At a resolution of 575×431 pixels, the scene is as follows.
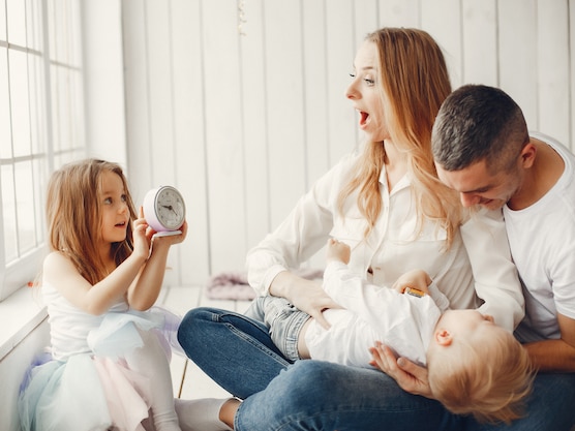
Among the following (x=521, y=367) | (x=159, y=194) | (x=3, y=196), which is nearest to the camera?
(x=521, y=367)

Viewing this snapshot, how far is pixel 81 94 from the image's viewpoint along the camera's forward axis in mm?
3628

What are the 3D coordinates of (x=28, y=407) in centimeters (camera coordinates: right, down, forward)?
(-62, 46, 198)

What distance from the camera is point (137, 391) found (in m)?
2.01

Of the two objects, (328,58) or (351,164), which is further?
(328,58)

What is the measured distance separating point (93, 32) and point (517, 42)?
1935mm

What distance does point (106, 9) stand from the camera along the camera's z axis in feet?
12.1

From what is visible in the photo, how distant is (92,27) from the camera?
370 centimetres

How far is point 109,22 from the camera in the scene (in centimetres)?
370

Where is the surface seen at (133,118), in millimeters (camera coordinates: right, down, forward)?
(-717, -454, 3860)

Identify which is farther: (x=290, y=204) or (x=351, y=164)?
(x=290, y=204)

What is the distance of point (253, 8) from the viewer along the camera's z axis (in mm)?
3819

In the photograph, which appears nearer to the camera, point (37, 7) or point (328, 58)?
point (37, 7)

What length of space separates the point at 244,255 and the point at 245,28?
1.07m

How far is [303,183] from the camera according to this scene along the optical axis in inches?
155

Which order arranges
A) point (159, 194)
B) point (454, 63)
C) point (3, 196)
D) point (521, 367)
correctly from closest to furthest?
point (521, 367) → point (159, 194) → point (3, 196) → point (454, 63)

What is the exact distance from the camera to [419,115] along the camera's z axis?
210cm

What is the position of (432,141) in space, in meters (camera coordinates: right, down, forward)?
(0.31, -0.16, 1.78)

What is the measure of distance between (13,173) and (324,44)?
1.75 meters

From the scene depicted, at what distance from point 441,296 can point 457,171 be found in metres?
0.38

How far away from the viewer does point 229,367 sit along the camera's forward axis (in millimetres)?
2100

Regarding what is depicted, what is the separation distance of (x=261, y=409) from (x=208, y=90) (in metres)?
2.29

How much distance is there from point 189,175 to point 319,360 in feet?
7.26
